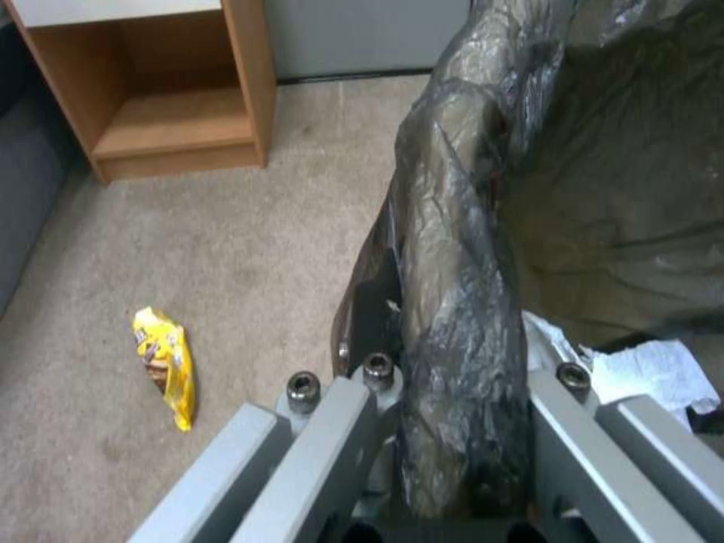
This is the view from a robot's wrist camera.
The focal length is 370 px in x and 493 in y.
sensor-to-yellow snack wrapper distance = 60.6cm.
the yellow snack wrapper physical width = 7.6cm.
